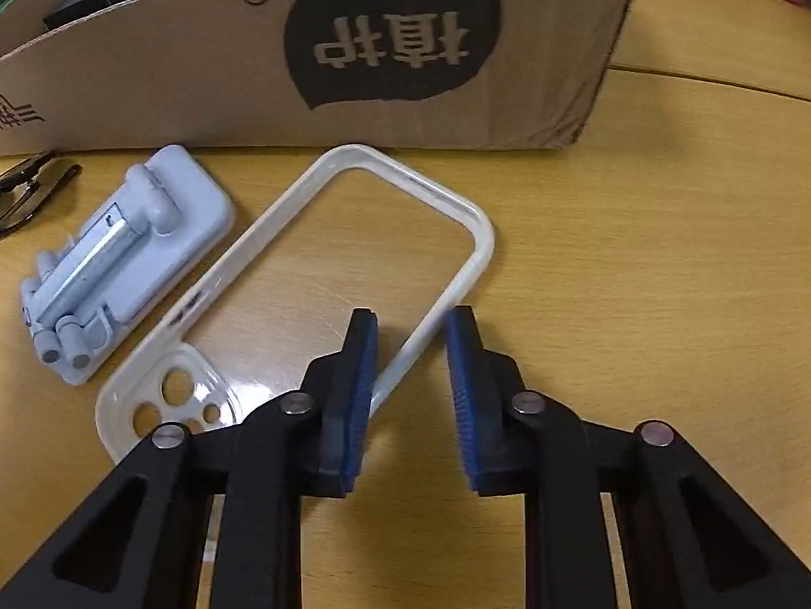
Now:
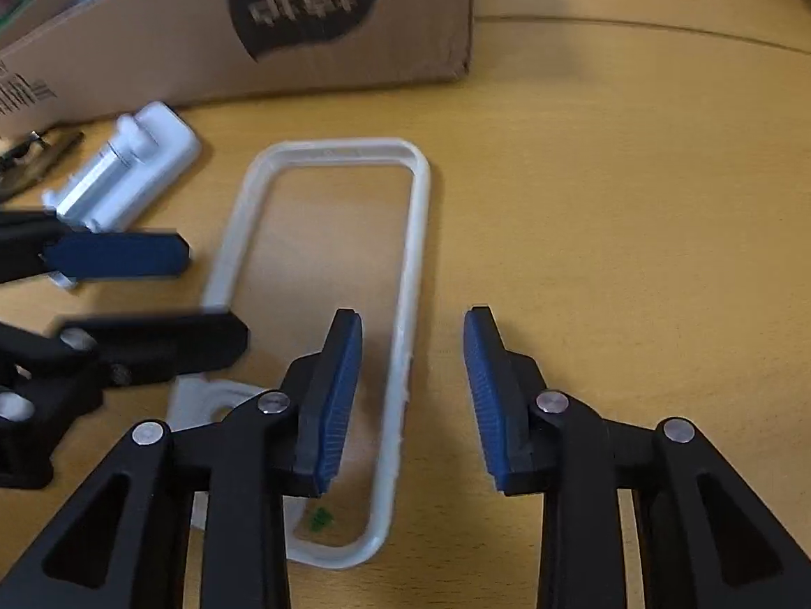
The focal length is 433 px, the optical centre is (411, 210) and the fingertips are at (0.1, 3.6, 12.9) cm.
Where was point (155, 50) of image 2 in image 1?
[174, 84]
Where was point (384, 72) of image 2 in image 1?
[474, 137]
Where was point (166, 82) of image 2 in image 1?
[186, 120]
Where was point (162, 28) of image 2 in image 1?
[187, 59]
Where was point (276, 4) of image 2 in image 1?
[353, 44]
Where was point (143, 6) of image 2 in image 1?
[163, 24]
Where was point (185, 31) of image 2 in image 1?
[218, 64]
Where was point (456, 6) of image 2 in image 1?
[588, 68]
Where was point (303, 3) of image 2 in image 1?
[393, 47]
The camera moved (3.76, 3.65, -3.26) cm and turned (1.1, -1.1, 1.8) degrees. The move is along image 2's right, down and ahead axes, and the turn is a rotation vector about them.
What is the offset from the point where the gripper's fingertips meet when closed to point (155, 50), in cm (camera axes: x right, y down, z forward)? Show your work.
Same point in image 1: (174, 84)
Lens distortion: too large to triangulate
Depth by eye: about 17.3 cm
Right of the camera: about -12.5 cm
Down from the camera: about -7.8 cm
Offset = (right, down, depth) - fingertips = (-12.5, -7.8, 17.3) - (0.1, 3.6, 12.9) = (-12.6, -11.4, 4.4) cm
Between the fingers? no
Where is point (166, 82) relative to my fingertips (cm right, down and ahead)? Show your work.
Same point in image 1: (186, 120)
Lens distortion: too large to triangulate
Depth by eye: about 19.3 cm
Right of the camera: about -12.8 cm
Down from the camera: about -6.7 cm
Offset = (right, down, depth) - fingertips = (-12.8, -6.7, 19.3) - (0.1, 3.6, 12.9) = (-12.9, -10.3, 6.4) cm
Between the fingers? no
